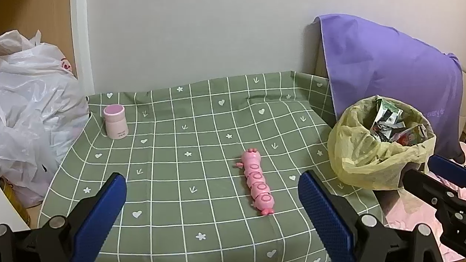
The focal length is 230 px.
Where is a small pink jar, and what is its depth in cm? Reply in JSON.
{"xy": [115, 122], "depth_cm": 46.4}
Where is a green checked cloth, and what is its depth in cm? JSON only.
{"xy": [176, 234], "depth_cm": 29.6}
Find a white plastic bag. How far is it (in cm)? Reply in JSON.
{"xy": [25, 115], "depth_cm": 25.2}
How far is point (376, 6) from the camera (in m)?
0.53
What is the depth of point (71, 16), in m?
0.38
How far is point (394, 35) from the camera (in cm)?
52.4
